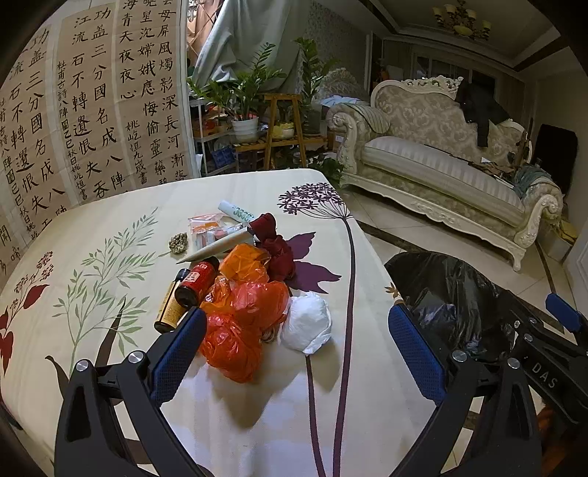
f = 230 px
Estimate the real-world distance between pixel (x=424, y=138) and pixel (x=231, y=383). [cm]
~212.6 centimeters
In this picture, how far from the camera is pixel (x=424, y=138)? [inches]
~62.0 inches
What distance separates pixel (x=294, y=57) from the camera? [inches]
~48.0 inches
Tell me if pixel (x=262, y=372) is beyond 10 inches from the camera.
no
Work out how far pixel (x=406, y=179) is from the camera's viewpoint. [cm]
~136.6 centimeters
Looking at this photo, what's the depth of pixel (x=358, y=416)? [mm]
~126 millimeters
